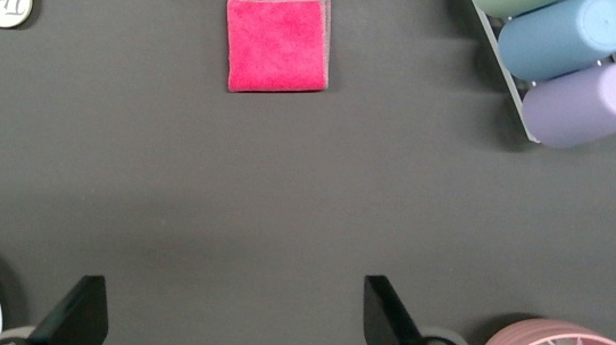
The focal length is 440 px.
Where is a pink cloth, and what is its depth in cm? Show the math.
Location: (279, 42)
Opposite edges: (227, 40), (329, 40)
Span in the image = 329 - 227 = 102 px
Real span ≈ 12.1 cm
Distance from the camera = focal length * real span / span in the image = 440 * 12.1 / 102 = 52.2 cm
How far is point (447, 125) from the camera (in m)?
0.544
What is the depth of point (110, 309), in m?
0.604
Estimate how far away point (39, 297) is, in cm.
61.0
